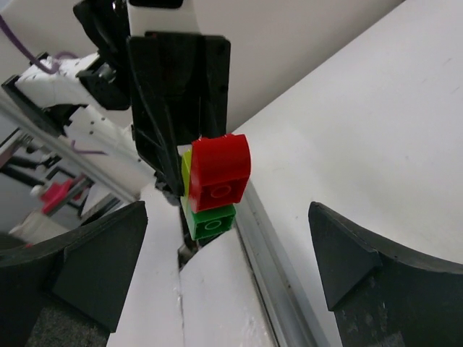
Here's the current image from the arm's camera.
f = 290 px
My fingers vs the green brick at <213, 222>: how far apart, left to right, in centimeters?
Left by 1.3 cm.

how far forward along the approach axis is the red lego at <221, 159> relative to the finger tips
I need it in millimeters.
Roughly 25 mm.

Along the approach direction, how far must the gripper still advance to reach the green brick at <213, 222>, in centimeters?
Roughly 2.6 cm.

